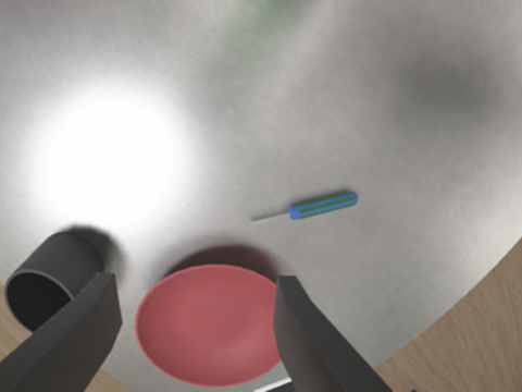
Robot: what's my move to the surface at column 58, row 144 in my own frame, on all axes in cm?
16.4 to the left, 3.3 up, 23.0 forward

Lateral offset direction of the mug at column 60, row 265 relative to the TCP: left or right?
left

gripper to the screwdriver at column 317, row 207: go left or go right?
right

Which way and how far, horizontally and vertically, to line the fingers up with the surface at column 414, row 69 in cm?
22.2 to the right, 11.7 up

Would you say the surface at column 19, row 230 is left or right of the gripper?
left

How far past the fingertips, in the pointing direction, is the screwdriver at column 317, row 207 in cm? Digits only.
22.4

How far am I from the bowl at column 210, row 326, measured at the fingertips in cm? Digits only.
30.6

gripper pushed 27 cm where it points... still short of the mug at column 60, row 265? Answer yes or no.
no

